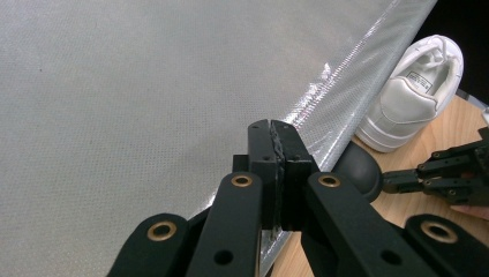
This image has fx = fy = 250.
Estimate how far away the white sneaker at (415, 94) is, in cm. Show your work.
Real span ≈ 18.4 cm
Opposite edges: (380, 150), (450, 40)
Span in the image = √((450 - 380)² + (150 - 40)²) = 130 px
Depth = focal length · real span / span in the image = 250 · 18.4 / 130 = 35.4 cm
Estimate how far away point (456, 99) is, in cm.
43.9
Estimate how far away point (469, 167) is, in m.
0.273
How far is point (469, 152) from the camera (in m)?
0.270
